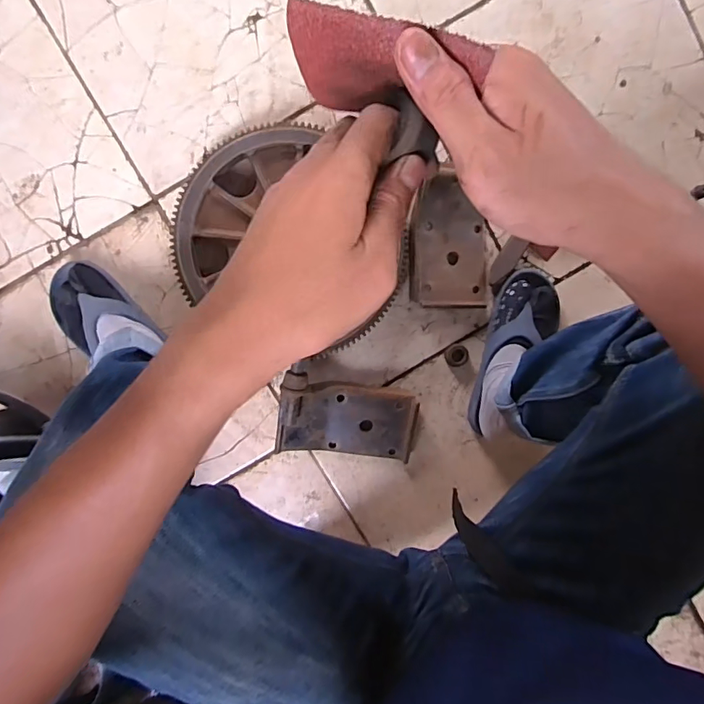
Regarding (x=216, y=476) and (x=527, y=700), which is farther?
(x=216, y=476)

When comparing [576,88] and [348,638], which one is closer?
[348,638]

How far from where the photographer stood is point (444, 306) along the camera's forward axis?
0.704 meters

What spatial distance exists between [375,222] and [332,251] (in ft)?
0.086

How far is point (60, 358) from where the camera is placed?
0.713 metres

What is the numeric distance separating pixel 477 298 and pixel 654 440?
41.2cm

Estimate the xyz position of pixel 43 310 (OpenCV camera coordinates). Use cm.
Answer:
(-44.9, -6.1, 69.4)

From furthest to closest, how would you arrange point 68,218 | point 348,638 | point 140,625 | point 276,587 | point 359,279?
point 68,218, point 348,638, point 276,587, point 140,625, point 359,279

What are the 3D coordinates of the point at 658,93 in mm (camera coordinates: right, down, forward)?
(457, -385, 708)

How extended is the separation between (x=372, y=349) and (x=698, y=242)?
0.528 metres

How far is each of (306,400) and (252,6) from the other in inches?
22.09

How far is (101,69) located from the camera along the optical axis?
0.667 metres

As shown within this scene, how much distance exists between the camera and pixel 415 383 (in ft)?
2.374

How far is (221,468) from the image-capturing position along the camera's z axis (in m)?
0.716

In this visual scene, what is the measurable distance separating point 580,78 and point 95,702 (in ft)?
3.715

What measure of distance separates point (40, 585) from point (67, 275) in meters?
0.564

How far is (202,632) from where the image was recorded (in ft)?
0.897

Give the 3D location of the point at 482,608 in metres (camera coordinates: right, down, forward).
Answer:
(0.107, 0.211, 0.391)

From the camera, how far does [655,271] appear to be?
20.4 cm

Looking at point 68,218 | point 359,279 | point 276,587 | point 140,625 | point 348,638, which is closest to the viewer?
point 359,279

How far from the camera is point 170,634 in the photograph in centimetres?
26.3

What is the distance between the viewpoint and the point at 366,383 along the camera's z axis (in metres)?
0.721

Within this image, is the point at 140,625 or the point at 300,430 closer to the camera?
the point at 140,625
